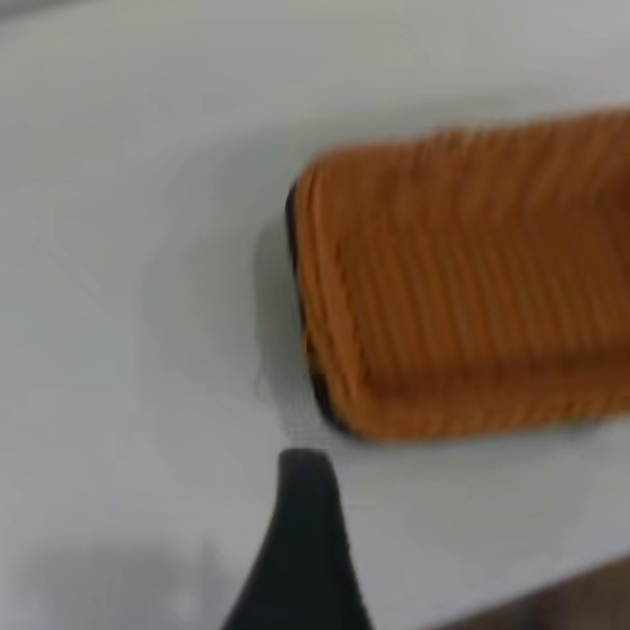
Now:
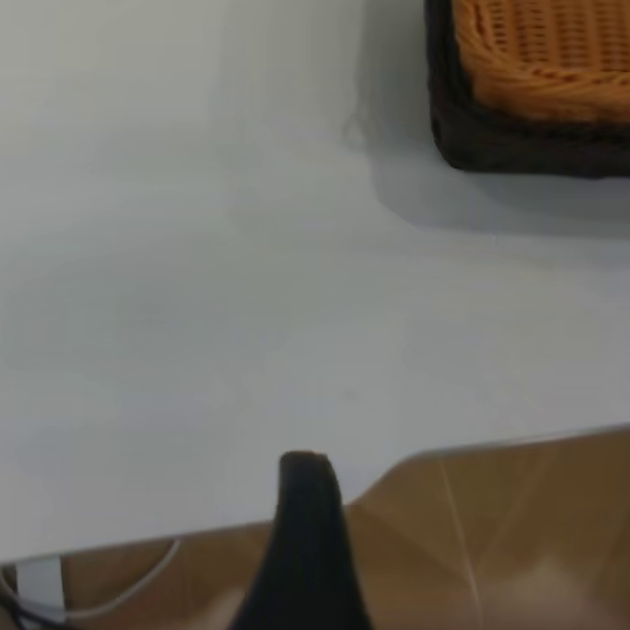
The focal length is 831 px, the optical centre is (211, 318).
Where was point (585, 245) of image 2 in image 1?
[452, 456]
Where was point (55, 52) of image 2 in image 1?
out of view
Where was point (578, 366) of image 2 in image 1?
[461, 566]
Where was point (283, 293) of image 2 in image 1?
[221, 553]
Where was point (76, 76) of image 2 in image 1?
[10, 387]
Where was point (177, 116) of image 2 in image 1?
[103, 406]
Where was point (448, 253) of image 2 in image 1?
[346, 487]
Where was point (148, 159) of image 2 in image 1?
[87, 453]
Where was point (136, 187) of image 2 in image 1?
[81, 481]
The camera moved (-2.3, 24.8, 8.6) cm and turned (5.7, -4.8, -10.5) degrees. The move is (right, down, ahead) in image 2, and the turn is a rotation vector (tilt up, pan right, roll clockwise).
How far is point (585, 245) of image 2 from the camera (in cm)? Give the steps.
Match in image 1: (452, 456)
Lens distortion: small
With the camera's turn undone = (452, 456) rotated by (-5.7, 4.8, 10.5) degrees = (497, 598)
Disparity in y = 598 - 245 = 353 px
Pixels from centre = 598 - 318 = 280 px
Depth = (focal length * move down - pixels from centre * move ahead) / disparity = (831 * 24.8 - 280 * 8.6) / 353 = (20608.8 - 2408) / 353 = 18200.8 / 353 = 51.6 cm
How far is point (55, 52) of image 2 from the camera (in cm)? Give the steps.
Match in image 1: out of view, so can't triangulate
Estimated depth: about 55.1 cm
